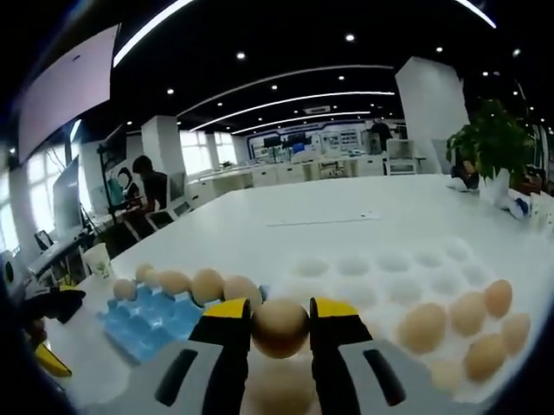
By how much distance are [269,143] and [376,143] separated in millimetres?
3660

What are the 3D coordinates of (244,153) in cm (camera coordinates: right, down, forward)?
(-124.2, -215.0, 609.5)

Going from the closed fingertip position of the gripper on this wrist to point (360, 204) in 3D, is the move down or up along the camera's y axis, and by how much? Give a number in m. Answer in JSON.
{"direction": "up", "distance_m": 0.085}

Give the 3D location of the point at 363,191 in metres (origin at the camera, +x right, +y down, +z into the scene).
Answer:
(0.313, -0.086, 0.628)

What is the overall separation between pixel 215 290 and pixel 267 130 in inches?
250.36

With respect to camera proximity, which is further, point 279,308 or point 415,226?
point 415,226

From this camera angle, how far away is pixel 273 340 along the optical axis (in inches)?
3.29

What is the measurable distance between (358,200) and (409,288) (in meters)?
0.431

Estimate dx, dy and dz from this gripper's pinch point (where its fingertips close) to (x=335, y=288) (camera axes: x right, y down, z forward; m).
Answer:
(0.047, 0.022, 0.047)

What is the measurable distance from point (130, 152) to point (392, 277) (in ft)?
18.570

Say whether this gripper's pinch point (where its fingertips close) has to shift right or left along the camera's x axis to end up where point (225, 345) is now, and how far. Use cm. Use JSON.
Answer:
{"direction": "left", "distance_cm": 3.3}

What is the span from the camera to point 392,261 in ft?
0.633

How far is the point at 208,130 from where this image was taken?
5.615 m

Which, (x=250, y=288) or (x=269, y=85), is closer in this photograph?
(x=250, y=288)

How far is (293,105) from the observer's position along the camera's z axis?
205.00 inches

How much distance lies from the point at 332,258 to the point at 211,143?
6.533m

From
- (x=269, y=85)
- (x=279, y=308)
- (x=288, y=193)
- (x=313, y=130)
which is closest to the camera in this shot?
(x=279, y=308)

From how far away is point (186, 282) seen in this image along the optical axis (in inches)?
7.61

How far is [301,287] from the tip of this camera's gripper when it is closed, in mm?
65

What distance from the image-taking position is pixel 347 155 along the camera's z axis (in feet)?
9.787

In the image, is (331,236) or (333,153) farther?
(333,153)

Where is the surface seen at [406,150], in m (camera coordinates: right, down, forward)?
(2.048, -1.034, 2.313)

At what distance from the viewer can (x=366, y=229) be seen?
1.160 ft

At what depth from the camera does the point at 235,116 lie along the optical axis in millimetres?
5257

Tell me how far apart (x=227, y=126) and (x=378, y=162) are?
17.096 feet

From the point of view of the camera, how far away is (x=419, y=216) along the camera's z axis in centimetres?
34.9

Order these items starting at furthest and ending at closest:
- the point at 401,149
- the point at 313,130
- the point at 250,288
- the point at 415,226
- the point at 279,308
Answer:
1. the point at 313,130
2. the point at 401,149
3. the point at 415,226
4. the point at 250,288
5. the point at 279,308
